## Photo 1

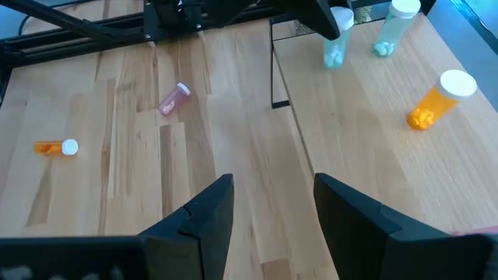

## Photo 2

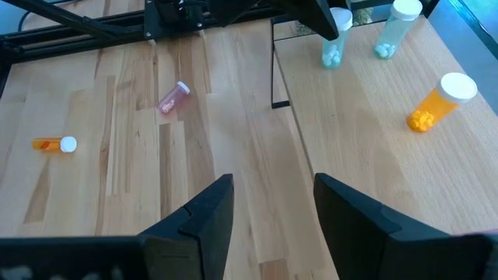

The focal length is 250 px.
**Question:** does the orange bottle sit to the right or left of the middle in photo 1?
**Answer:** right

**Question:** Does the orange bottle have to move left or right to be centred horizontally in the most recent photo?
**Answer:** left

